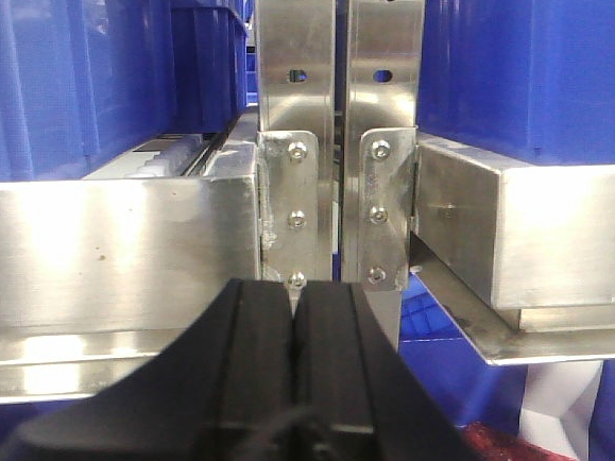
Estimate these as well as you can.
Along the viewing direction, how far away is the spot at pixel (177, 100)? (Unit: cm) 73.2 cm
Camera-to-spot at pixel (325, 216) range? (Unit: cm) 36.7 cm
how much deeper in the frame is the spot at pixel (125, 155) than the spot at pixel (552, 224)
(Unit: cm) 18.3 cm
